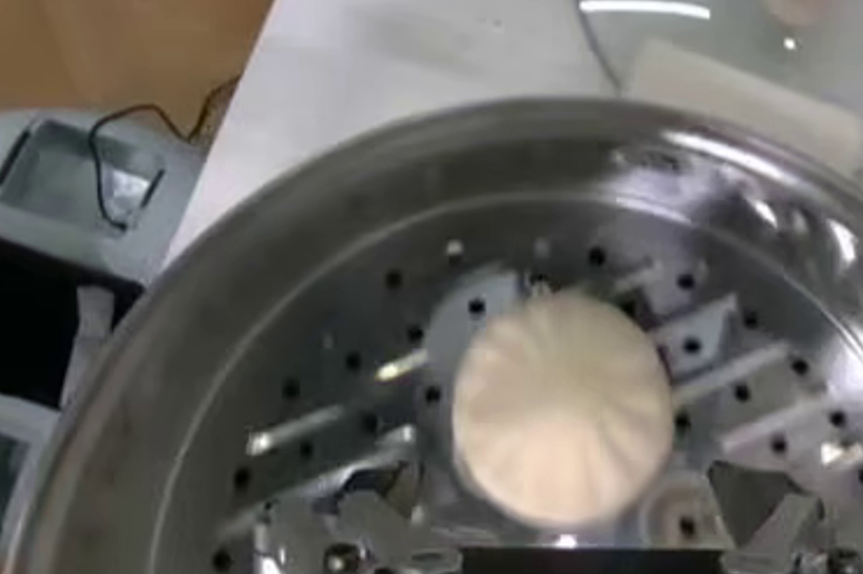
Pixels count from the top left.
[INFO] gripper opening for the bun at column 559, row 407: 7 cm
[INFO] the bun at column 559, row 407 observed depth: 24 cm
